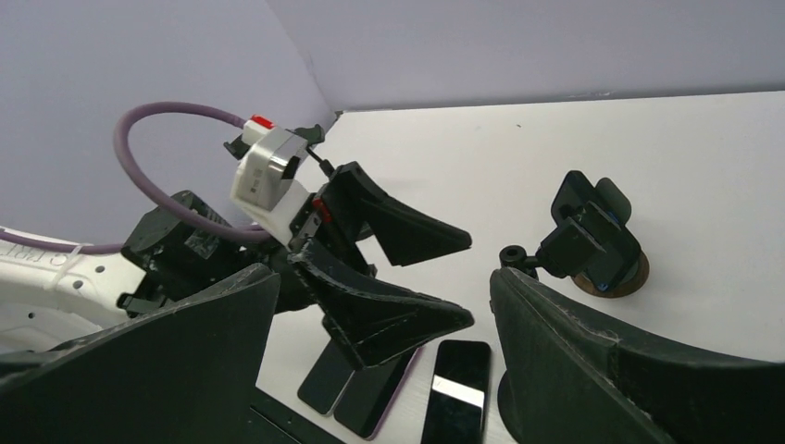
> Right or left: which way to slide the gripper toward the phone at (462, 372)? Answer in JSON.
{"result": "right"}
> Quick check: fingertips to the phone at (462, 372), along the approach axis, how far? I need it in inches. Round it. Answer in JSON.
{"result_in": 4}
